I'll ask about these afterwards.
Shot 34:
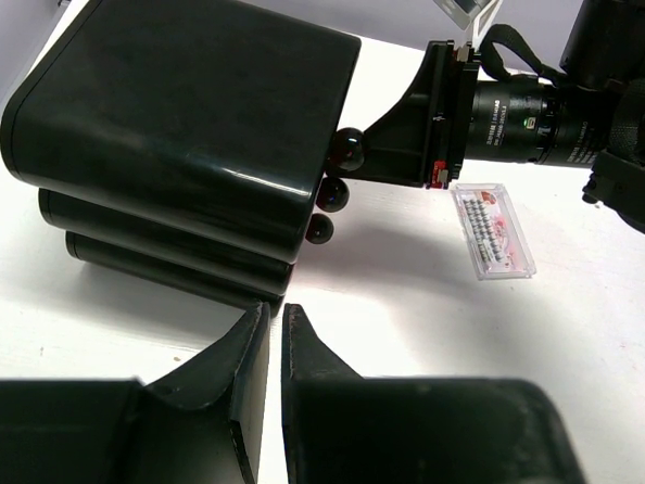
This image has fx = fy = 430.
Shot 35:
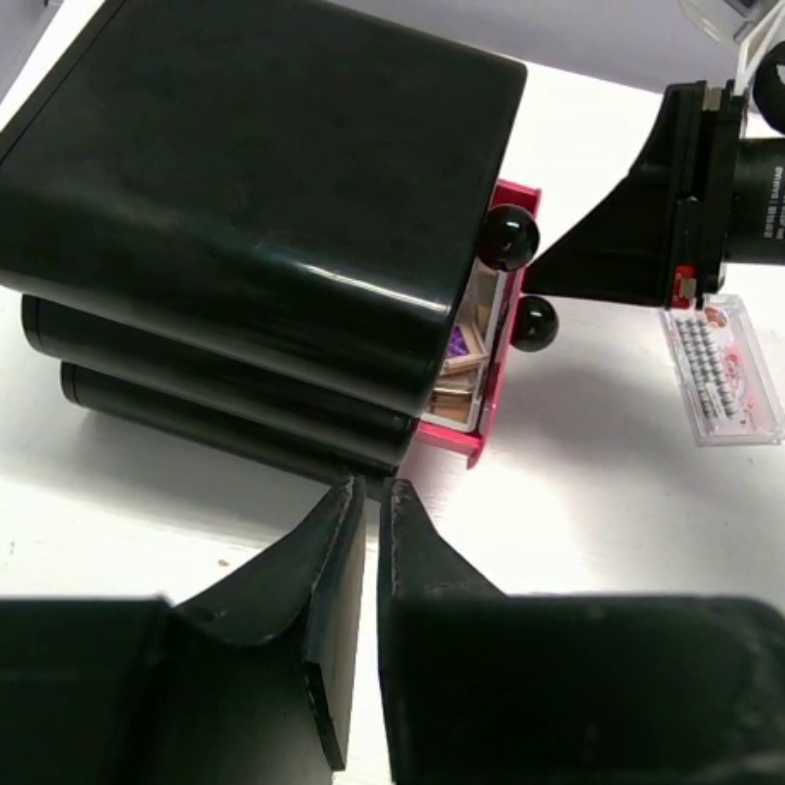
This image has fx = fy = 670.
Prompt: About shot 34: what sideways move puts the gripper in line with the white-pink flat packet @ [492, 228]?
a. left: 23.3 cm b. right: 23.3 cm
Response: b

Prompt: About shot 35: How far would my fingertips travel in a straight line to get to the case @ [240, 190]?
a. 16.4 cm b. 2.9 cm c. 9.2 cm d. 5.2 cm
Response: a

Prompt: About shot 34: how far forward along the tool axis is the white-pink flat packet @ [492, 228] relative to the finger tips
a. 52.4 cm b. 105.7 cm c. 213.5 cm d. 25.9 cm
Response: d

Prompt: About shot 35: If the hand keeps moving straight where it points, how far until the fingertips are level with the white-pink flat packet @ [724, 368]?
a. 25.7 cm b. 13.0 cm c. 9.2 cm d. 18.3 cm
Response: a

